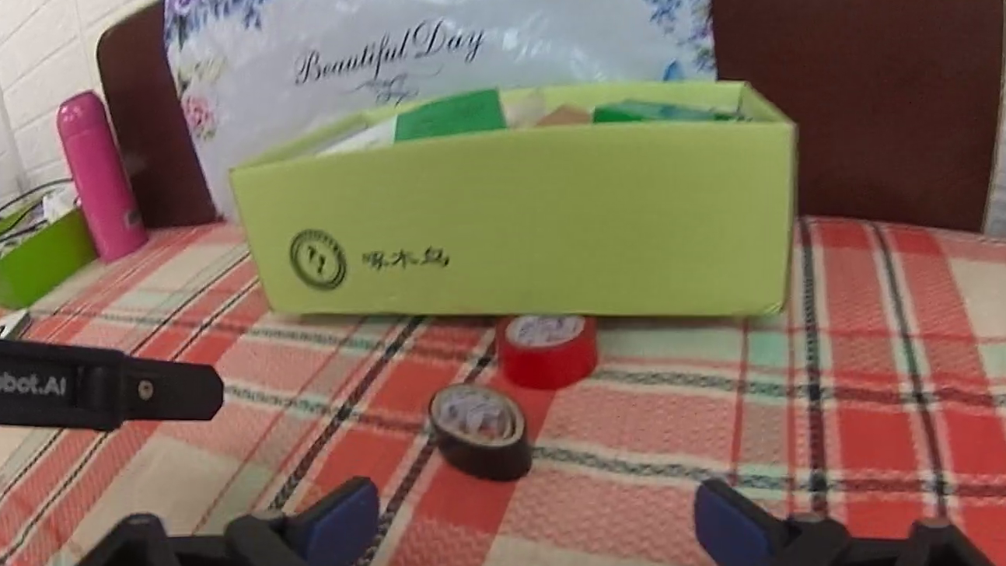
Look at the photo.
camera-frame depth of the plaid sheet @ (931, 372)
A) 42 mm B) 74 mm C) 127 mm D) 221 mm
D
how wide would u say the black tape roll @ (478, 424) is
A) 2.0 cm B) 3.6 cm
B
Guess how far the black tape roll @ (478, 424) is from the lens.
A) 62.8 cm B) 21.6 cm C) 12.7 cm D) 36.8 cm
B
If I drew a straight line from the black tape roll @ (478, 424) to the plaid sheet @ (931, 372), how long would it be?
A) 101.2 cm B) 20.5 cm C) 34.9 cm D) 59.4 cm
B
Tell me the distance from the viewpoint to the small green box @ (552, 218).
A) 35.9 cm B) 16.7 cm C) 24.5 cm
C
